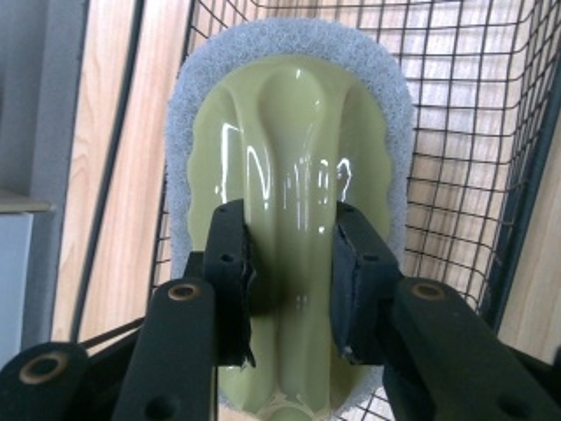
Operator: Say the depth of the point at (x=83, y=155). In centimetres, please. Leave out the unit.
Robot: 32.7
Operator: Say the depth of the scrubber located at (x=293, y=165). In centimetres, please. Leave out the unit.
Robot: 9.0
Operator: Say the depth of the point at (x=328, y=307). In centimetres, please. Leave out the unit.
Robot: 9.3
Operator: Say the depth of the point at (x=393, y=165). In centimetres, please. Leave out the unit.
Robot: 11.6
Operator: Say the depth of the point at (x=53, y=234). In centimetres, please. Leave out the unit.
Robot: 122.6
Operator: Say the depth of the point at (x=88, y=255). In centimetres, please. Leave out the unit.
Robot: 32.9
